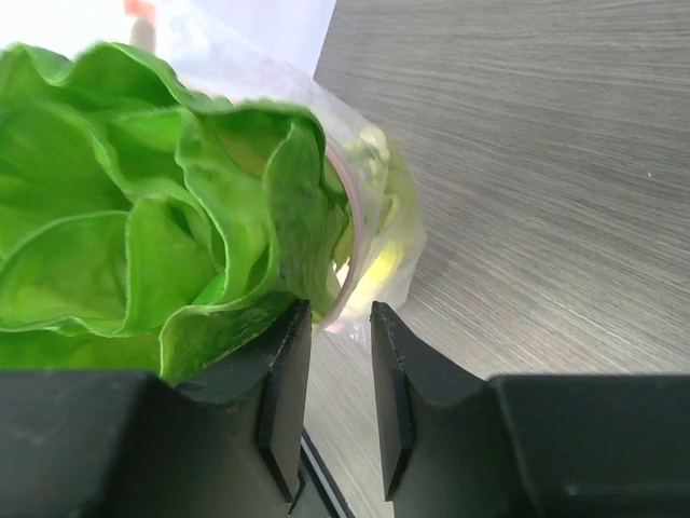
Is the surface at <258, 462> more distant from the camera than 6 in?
No.
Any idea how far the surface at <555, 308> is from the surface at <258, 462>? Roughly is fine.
Roughly 12 in.
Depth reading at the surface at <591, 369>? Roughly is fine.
Roughly 11 in.
